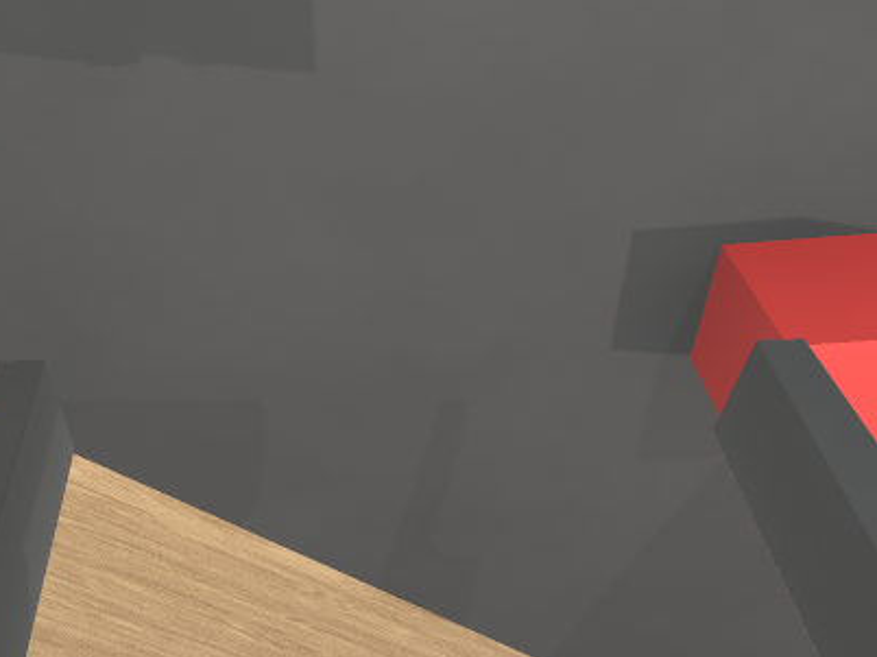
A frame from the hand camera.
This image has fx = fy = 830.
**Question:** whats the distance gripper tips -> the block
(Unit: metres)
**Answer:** 0.112 m in a straight line.

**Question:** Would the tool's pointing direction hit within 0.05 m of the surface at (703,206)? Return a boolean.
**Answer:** false

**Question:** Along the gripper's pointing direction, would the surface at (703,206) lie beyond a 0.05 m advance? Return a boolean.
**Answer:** true

